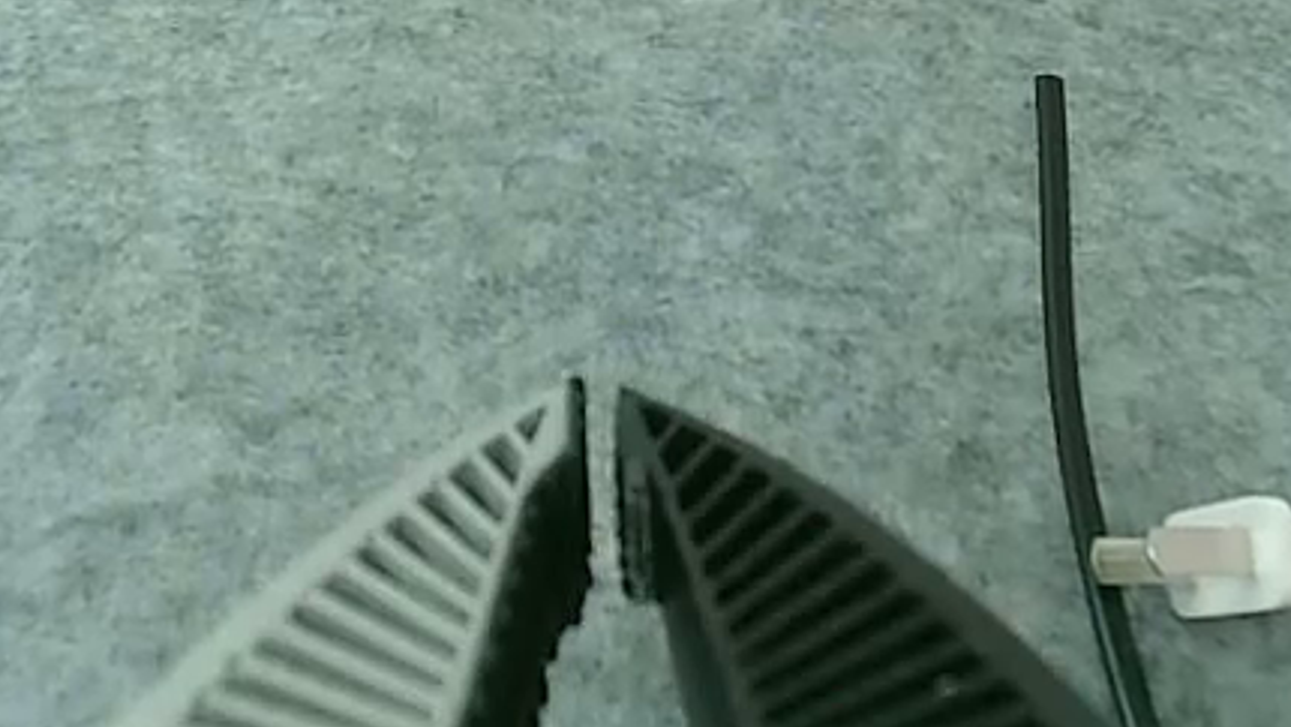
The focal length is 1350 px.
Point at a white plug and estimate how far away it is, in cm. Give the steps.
Location: (1232, 557)
Edges: (1265, 496), (1284, 609)
Span in the image = sqrt((1284 - 1265)**2 + (609 - 496)**2) = 115 px
True span ~ 1.5 cm
Distance = focal length * true span / span in the image = 1350 * 1.5 / 115 = 17.6 cm
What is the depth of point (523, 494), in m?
0.108
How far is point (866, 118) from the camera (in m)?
0.266
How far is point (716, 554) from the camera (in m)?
0.102
